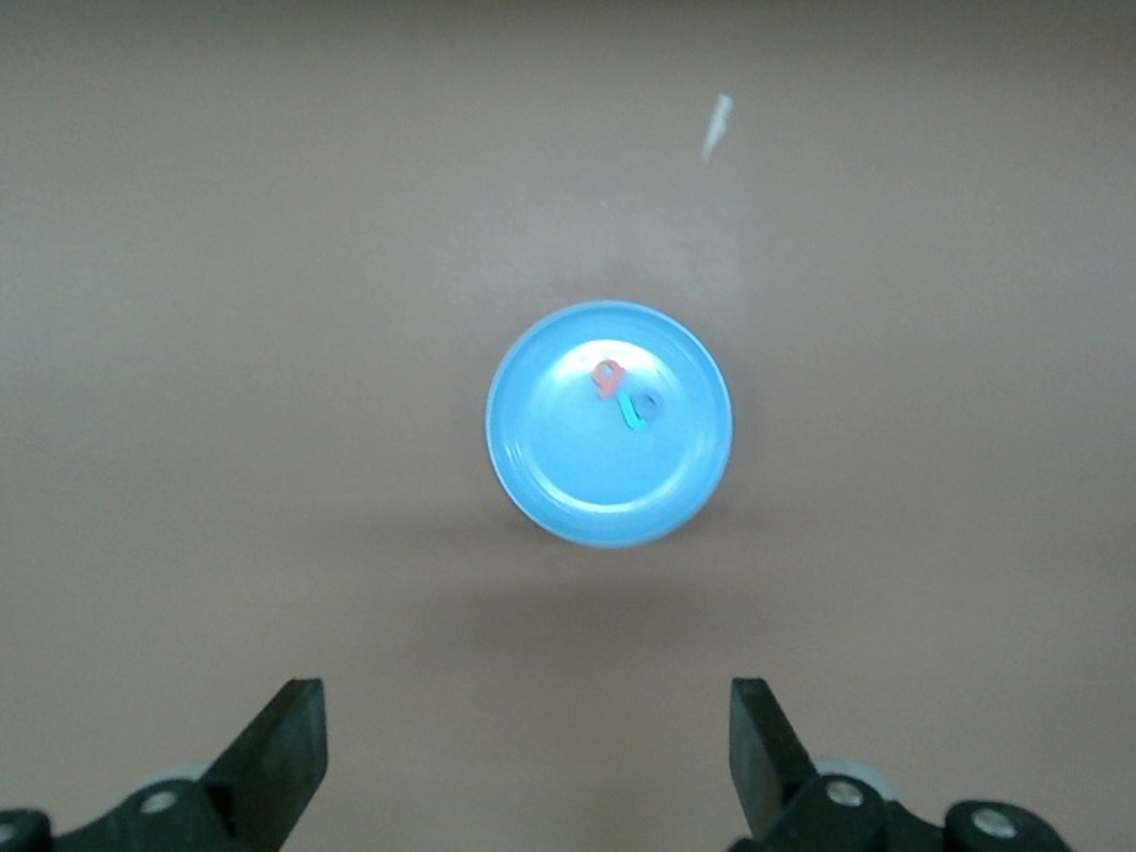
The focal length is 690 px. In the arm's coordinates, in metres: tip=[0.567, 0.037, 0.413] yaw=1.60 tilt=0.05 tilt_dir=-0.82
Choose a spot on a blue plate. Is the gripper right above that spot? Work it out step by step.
Blue plate: pixel (568, 480)
Spot straight below the gripper: (580, 449)
Error right in the picture: about -0.010 m
Error up in the picture: about -0.026 m
Picture right, in the arm's axes = (cos(yaw), sin(yaw)) = (cos(1.60), sin(1.60)) = (-0.029, 1.000)
Picture up, in the arm's axes = (-sin(yaw), cos(yaw)) = (-1.000, -0.029)
Move = error right * picture right + error up * picture up = -0.010 * (-0.029, 1.000) + (-0.026) * (-1.000, -0.029) = (0.026, -0.009) m
Target = tip + move = (0.567, 0.037) + (0.026, -0.009) = (0.593, 0.028) m
Length of the move = sqrt(0.026^2 + (-0.009)^2) = 0.028 m
Lined up (within 0.02 m)? 0.028 >= 0.02, so no
